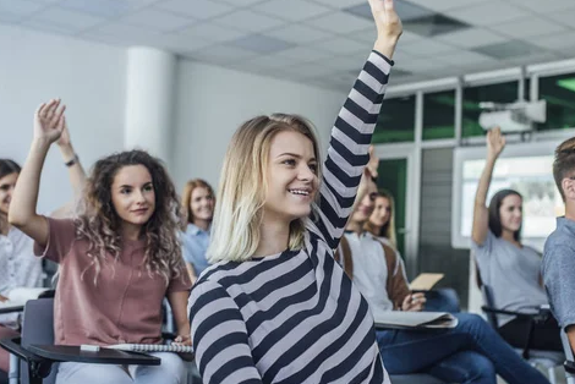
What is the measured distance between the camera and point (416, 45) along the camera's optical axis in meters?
6.42

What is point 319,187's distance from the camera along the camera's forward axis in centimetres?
156

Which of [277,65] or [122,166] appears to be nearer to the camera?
[122,166]

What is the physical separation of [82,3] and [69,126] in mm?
1463

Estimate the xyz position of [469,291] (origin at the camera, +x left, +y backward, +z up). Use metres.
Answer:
(-1.97, -7.44, -1.08)

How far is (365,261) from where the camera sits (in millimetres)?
3186

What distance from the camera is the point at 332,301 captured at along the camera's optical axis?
137 centimetres

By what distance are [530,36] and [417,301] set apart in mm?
3872

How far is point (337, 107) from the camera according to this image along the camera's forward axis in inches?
345

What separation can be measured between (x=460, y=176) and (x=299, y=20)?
2808 mm

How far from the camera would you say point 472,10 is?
535 cm

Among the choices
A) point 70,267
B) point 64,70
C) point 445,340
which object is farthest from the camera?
point 64,70

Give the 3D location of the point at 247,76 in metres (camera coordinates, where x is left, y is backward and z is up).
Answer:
(0.45, -7.93, 1.31)

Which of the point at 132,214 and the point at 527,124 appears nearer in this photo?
the point at 132,214

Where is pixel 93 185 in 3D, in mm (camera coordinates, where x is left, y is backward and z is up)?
(657, -2396, 23)

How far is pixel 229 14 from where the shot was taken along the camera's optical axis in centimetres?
578

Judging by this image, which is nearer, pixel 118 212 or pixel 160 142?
pixel 118 212

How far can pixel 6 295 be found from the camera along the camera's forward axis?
3.26 m

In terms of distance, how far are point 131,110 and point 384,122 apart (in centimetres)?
320

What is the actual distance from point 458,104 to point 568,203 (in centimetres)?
590

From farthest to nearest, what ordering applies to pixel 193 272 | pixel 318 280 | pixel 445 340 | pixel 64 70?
pixel 64 70, pixel 193 272, pixel 445 340, pixel 318 280

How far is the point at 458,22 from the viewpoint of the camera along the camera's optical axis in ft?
18.6

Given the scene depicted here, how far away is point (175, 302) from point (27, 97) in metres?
4.68
